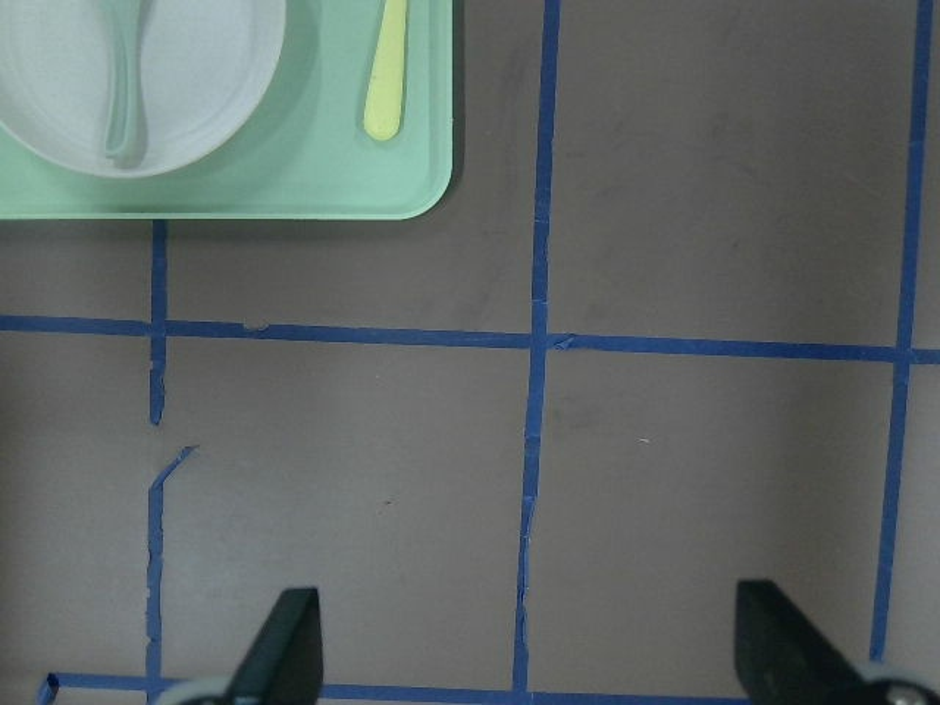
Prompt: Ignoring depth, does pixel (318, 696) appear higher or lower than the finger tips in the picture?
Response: lower

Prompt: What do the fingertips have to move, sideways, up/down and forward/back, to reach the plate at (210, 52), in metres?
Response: 0.177 left, 0.218 up, 0.284 forward

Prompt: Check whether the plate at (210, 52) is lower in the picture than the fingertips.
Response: no

